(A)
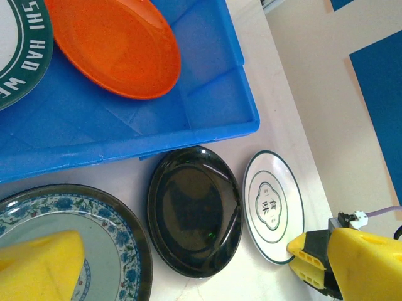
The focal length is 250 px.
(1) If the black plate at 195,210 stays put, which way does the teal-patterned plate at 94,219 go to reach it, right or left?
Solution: Right
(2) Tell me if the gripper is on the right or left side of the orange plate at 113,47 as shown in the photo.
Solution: Right
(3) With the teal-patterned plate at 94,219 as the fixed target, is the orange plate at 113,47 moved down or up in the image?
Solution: Down
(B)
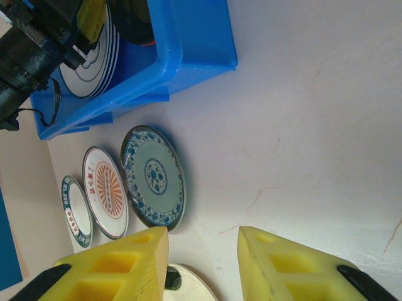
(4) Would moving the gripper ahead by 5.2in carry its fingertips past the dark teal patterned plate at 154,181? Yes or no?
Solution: No
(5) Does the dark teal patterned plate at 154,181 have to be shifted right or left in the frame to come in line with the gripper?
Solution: Right
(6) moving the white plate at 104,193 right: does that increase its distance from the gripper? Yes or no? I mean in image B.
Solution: No
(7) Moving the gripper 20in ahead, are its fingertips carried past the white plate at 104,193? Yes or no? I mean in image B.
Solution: Yes
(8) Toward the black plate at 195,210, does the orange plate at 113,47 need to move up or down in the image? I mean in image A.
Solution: Down
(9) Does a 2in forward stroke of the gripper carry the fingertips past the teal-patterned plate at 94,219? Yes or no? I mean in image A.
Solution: No
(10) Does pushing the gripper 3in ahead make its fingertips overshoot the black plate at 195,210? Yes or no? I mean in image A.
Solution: No
